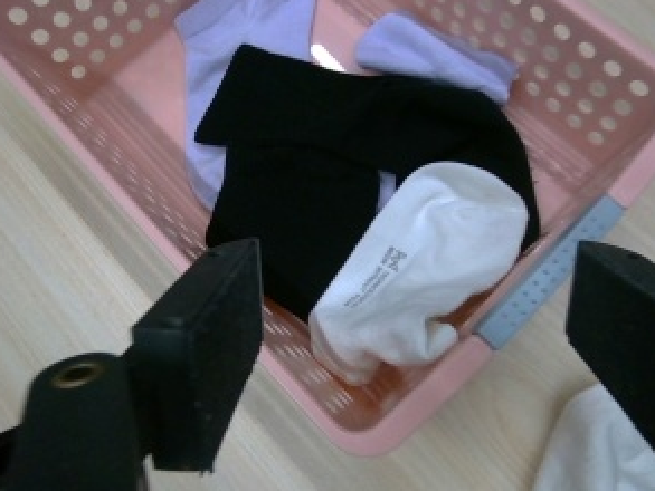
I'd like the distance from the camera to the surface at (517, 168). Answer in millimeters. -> 262 millimeters.
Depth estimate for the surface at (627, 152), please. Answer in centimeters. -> 21.5 centimeters.
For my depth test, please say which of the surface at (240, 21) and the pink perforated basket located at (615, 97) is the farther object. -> The surface at (240, 21).
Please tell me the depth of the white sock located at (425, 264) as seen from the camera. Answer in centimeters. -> 24.8 centimeters.
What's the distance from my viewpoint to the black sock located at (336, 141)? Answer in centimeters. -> 26.4 centimeters.
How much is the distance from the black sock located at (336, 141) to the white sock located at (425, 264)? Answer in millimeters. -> 82 millimeters.
